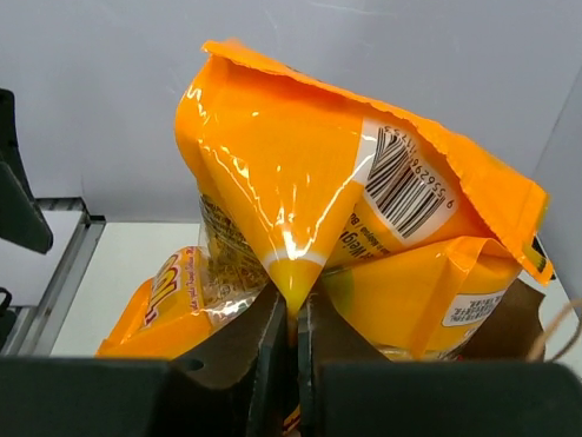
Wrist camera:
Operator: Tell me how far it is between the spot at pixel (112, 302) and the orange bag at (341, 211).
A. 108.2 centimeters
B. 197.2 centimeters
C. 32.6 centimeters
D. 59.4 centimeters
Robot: D
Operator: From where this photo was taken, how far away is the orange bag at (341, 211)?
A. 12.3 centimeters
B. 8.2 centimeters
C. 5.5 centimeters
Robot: A
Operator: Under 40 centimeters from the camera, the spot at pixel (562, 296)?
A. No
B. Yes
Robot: A
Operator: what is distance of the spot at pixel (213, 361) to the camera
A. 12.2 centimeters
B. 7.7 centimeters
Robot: B
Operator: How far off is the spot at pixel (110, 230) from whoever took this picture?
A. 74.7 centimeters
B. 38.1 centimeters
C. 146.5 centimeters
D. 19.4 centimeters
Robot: A
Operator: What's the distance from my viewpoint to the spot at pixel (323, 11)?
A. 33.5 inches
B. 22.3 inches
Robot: B
